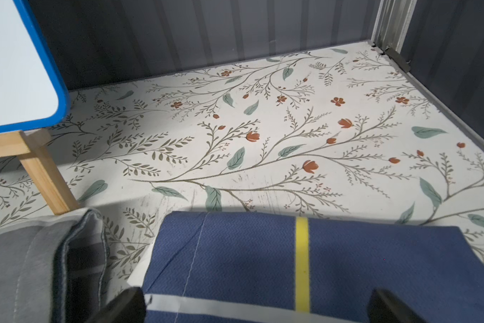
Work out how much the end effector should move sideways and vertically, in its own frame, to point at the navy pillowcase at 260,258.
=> The in-plane displacement from the gripper axis to the navy pillowcase at 260,258 amounts to 0.1 cm left and 4.8 cm down.
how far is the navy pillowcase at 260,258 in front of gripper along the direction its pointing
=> Projected onto the approach axis, the distance from the fingertips to the navy pillowcase at 260,258 comes to 6.7 cm.
